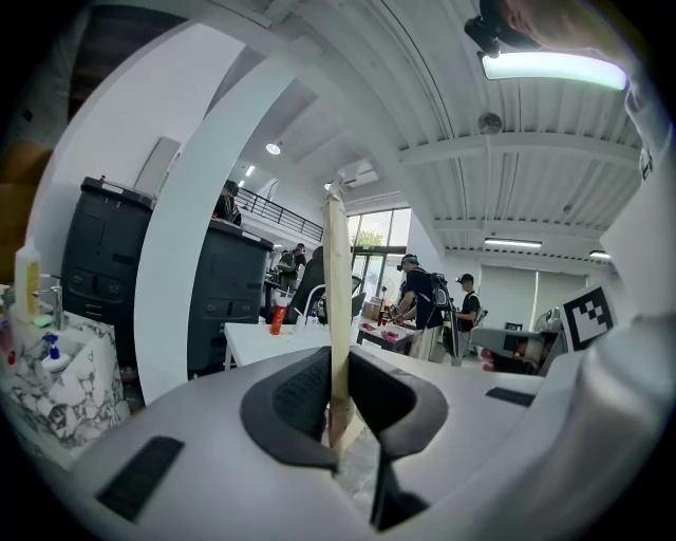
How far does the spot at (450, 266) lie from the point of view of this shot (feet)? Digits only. 12.5
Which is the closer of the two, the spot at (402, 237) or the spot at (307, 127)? spot at (307, 127)
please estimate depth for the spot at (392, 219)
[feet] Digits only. 18.1
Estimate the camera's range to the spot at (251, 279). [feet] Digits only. 3.2
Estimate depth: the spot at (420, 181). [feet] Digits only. 6.4
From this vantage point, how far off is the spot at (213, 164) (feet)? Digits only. 1.5
